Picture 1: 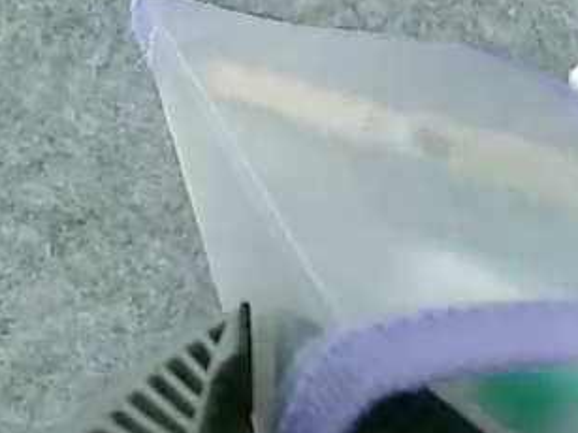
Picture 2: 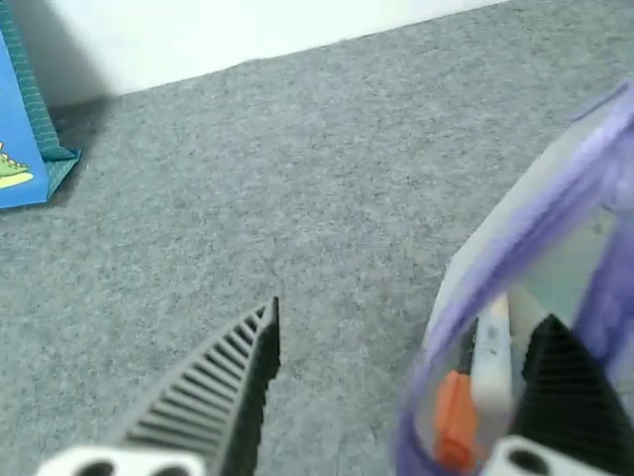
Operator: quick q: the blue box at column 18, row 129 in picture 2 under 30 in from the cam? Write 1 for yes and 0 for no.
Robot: 1
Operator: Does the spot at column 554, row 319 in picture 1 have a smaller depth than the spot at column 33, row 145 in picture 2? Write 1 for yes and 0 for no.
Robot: 1
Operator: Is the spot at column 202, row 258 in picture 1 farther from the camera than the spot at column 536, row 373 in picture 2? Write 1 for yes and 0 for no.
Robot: 1
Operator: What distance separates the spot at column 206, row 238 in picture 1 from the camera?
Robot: About 11.0 in
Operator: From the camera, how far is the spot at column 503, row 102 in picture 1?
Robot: About 11.0 in
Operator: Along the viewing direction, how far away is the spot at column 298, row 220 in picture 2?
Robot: About 14.6 in
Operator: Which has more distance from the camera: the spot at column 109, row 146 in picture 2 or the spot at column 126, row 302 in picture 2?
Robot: The spot at column 109, row 146 in picture 2
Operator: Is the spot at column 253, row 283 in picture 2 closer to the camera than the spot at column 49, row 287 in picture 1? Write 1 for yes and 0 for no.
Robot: 0
